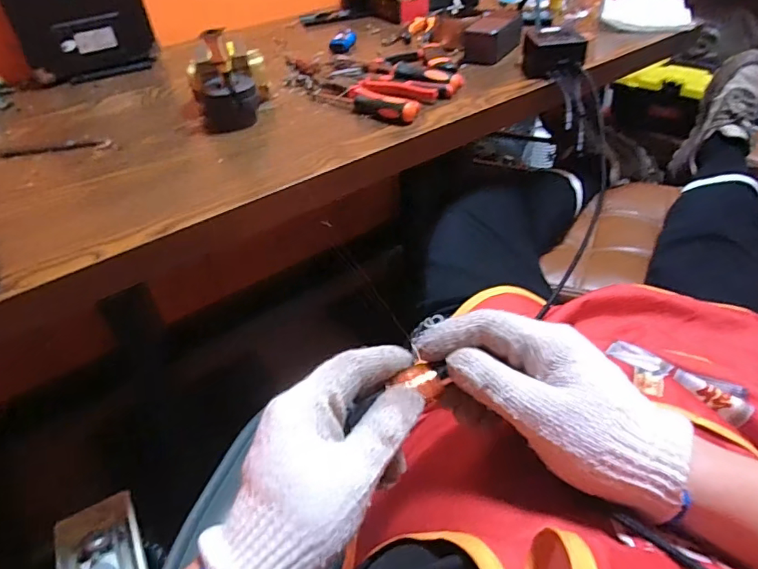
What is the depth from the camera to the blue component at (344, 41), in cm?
89.7
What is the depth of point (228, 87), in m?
0.61
